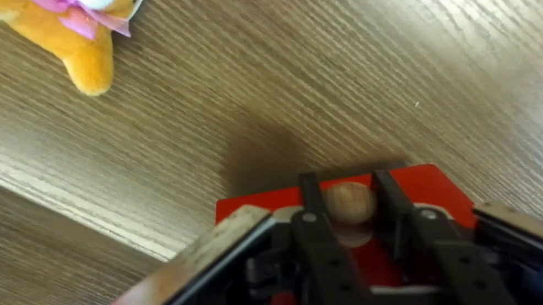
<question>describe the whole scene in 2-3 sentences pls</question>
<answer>A black gripper is over a brown wood-grain surface, with a round wooden piece between its fingers and a bright red object just below. Part of an orange plush toy with a pink bow shows in the top left corner. The rest of the surface is mostly clear.</answer>
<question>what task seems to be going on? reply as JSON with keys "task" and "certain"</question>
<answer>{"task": "gripping or handling a round wooden piece at a red object", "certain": false}</answer>
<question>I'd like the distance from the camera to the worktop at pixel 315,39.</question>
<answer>19.4cm</answer>
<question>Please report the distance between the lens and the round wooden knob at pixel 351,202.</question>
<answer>13.9cm</answer>
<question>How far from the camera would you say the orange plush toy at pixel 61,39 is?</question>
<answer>16.1cm</answer>
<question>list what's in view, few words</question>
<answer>orange plush toy, round wooden piece, red object, gripper, wood-grain surface</answer>
